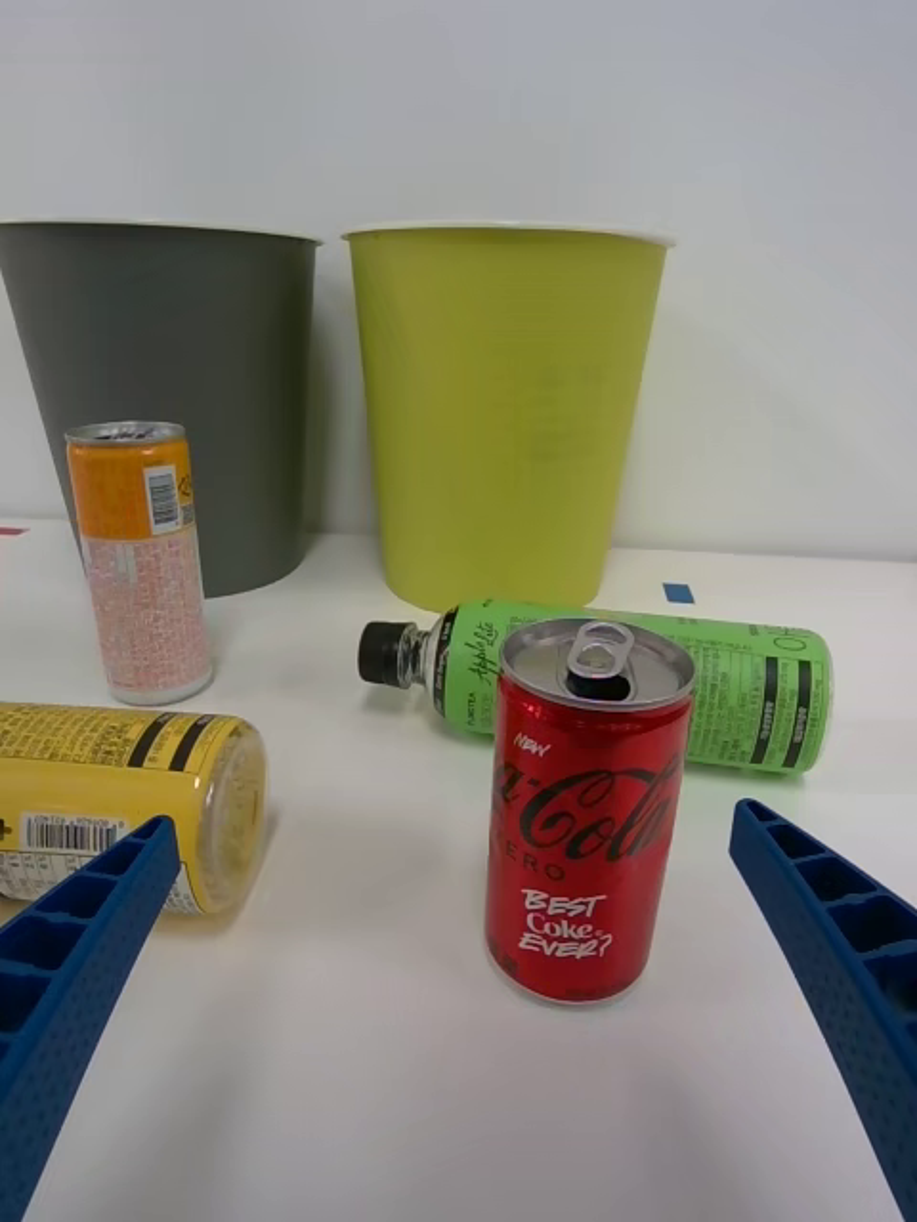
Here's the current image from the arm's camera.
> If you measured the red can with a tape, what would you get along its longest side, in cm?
11.1
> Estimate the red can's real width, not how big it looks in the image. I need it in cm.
5.0
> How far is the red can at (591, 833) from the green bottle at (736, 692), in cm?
14.2
